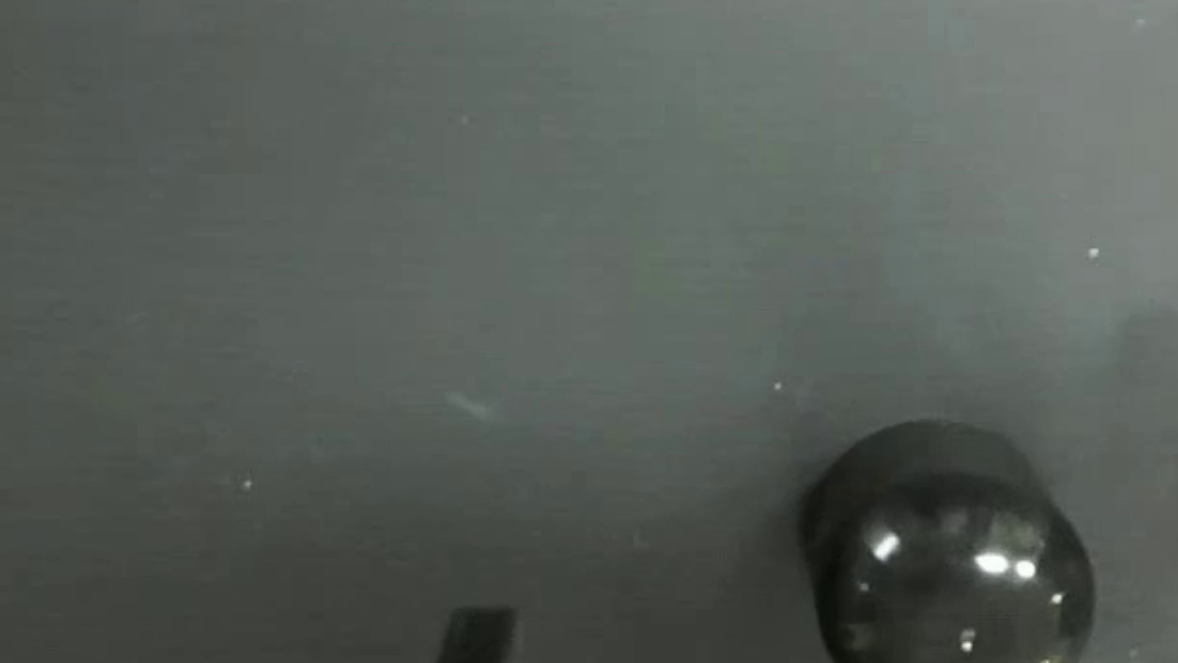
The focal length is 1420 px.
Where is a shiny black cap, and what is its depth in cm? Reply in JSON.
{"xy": [948, 561], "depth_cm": 25.6}
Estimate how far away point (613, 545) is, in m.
0.308
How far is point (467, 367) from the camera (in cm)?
29.7
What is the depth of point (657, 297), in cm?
29.1
